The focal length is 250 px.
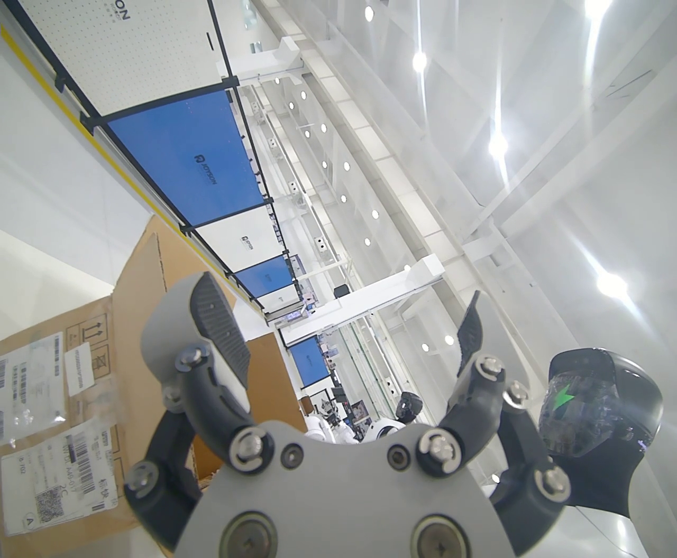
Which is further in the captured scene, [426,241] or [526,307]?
[426,241]

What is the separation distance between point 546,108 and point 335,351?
287.99 inches

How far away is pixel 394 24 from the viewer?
5.081m

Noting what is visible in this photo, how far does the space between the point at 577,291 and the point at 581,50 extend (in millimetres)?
3620

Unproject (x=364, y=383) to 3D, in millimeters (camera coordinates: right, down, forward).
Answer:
(610, 3246, 7842)

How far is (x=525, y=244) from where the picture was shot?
4738mm

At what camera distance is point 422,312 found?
7.368 metres

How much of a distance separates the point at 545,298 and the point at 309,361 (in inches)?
217.31

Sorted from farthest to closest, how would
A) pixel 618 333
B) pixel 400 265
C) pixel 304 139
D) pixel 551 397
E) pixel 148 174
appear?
pixel 304 139
pixel 400 265
pixel 618 333
pixel 148 174
pixel 551 397

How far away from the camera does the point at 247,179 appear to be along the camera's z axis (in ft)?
9.339

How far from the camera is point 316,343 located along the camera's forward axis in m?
6.995

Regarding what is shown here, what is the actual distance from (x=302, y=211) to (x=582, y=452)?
8.372m

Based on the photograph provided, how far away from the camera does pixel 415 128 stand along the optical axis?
5.721 metres

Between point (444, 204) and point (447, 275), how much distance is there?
1.670m

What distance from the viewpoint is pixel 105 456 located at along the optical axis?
21.5cm

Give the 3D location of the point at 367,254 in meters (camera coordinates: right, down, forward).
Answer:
(0.770, -0.860, 8.732)

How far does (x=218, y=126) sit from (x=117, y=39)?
86.6 cm

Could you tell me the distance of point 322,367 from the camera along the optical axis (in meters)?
6.836

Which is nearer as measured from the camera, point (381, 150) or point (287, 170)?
point (381, 150)

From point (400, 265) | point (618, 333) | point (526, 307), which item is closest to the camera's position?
point (618, 333)

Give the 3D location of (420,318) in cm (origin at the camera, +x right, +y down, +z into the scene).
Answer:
(224.7, 116.1, 751.9)

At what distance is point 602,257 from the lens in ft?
12.090
